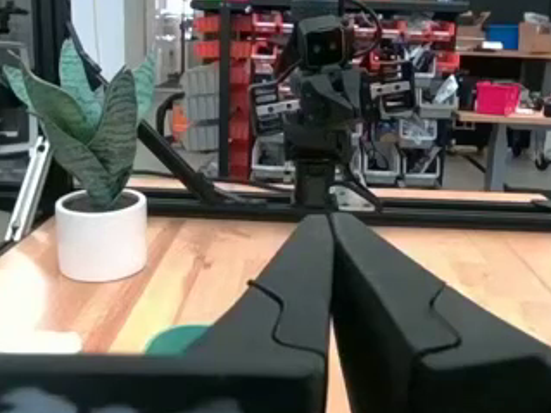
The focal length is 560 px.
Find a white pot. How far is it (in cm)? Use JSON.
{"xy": [99, 235], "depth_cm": 58.4}
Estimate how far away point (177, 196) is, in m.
0.84
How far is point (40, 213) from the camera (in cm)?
77.1
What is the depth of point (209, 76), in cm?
305.5
